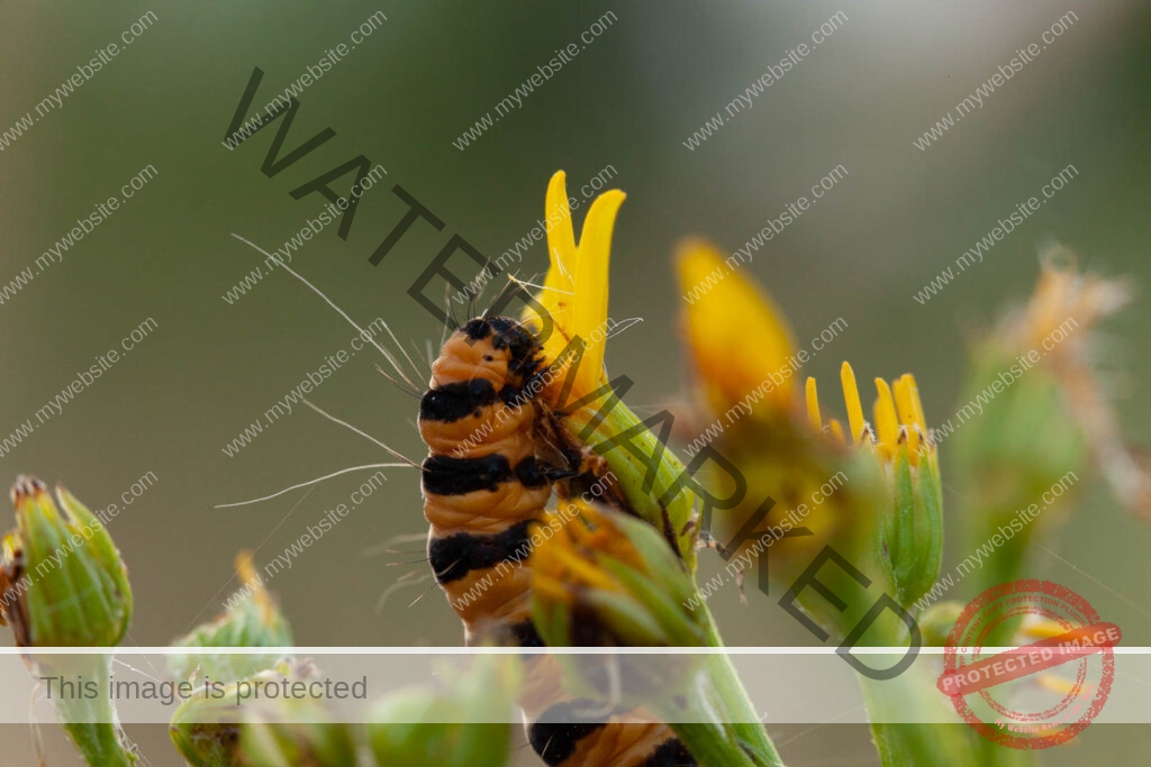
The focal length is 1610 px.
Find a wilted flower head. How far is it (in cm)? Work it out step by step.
Pixel: (1077, 363)
Endpoints: (1043, 254), (1131, 508)
Span in pixels = sqrt((1131 - 1043)^2 + (508 - 254)^2) = 269 px
Real span ≈ 1.1 cm
Depth = focal length * real span / span in pixels = 1610 * 1.1 / 269 = 6.6 cm
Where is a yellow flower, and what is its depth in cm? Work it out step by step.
Pixel: (600, 412)
Endpoints: (552, 177), (689, 567)
Span in pixels = sqrt((689 - 552)^2 + (567 - 177)^2) = 413 px
Real span ≈ 1.6 cm
Depth = focal length * real span / span in pixels = 1610 * 1.6 / 413 = 6.2 cm
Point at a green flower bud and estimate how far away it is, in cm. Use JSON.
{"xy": [612, 584], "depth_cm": 5.5}
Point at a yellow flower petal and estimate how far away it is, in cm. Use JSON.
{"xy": [592, 286], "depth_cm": 6.1}
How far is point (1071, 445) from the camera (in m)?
0.064
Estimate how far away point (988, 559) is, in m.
0.063
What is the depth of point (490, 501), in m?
0.064
